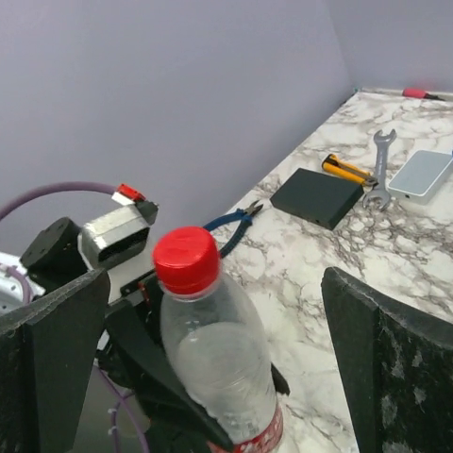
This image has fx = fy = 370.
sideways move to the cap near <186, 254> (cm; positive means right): -1.3
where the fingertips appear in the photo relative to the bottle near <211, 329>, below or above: above
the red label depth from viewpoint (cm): 24.1
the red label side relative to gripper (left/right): right
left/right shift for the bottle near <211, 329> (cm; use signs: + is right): -0.3
